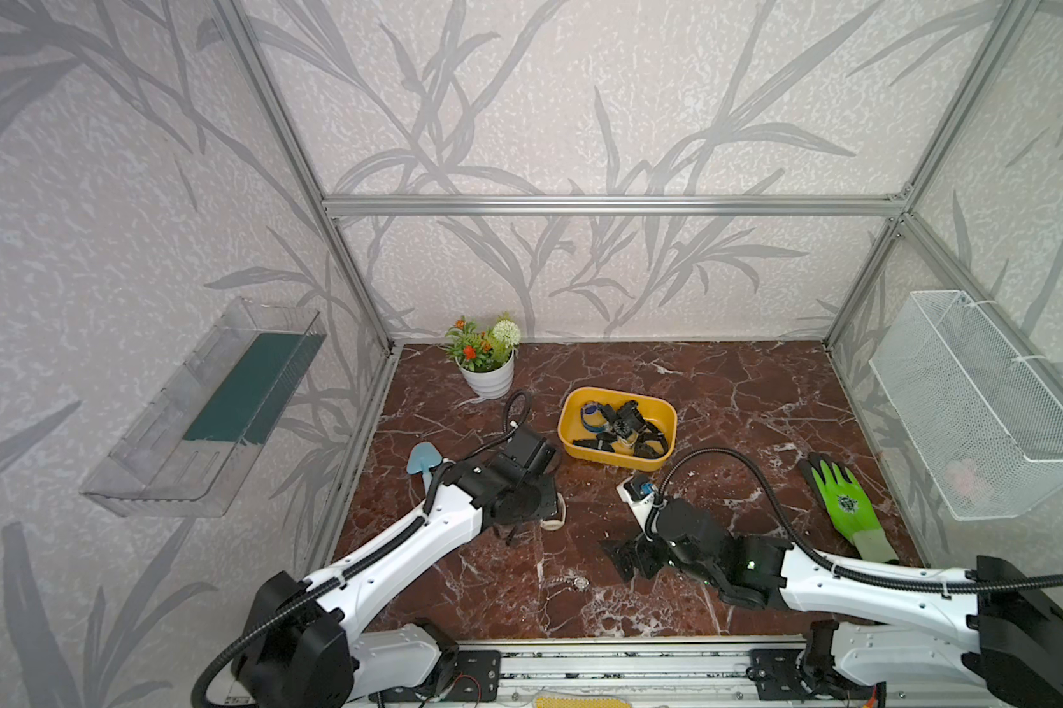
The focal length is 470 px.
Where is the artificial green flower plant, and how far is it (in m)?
(477, 350), 1.004 m
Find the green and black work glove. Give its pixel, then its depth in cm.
(846, 502), 92.3 cm
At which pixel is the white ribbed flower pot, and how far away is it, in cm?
(495, 382), 106.4 cm
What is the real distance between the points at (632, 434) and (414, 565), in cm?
60.9
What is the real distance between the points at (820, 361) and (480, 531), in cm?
99.0
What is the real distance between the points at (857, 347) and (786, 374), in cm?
19.3
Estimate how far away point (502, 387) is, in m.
1.09
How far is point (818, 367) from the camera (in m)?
1.18
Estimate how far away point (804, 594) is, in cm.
52.6
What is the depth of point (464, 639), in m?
0.79
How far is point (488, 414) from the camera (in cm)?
108.8
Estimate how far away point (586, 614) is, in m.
0.81
